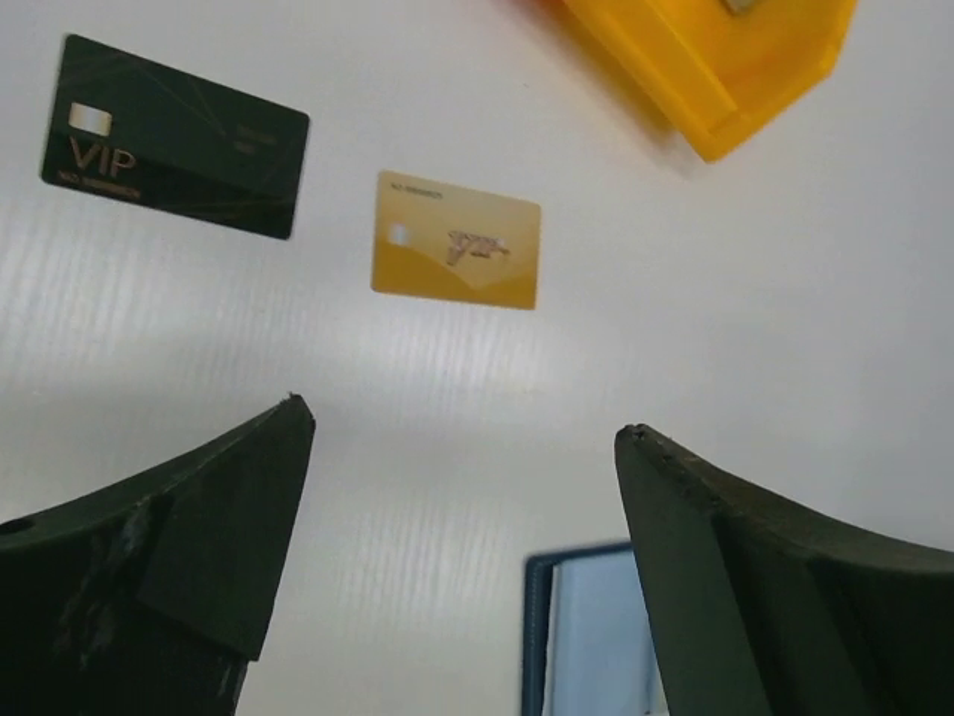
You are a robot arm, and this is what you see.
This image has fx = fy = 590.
The camera sees the tan-gold credit card located at (452, 242) at a depth of 0.272 m.
To fit around the thin credit card located at (151, 134), the fingers should spread 0.052 m.
The thin credit card located at (151, 134) has a depth from the camera of 0.214 m.
From the image, the width of the tan-gold credit card located at (452, 242) is estimated at 0.053 m.
